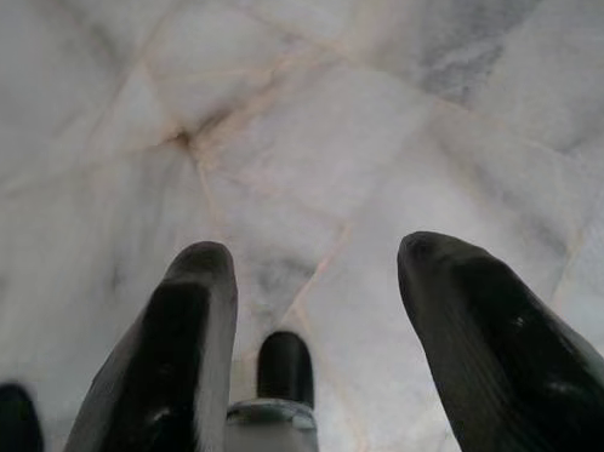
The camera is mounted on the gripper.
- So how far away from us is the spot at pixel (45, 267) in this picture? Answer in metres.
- Approx. 0.658m
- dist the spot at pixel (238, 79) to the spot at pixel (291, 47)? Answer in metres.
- Approx. 0.092m
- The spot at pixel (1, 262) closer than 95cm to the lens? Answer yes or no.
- Yes
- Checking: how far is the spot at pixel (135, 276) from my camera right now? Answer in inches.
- Approx. 25.9in
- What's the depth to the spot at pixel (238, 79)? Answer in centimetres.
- Approx. 70.3cm
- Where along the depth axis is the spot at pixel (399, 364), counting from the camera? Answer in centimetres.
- Approx. 64.4cm
